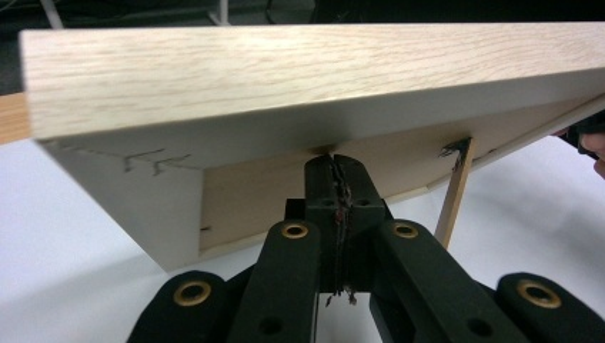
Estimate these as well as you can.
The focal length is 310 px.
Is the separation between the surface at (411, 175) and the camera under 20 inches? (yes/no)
Yes.
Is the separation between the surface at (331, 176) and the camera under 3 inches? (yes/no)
No.
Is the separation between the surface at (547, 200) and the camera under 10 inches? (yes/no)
No.
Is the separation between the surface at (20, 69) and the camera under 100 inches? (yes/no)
Yes.
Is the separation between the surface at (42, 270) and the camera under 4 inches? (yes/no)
No.
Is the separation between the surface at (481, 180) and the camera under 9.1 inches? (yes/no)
No.
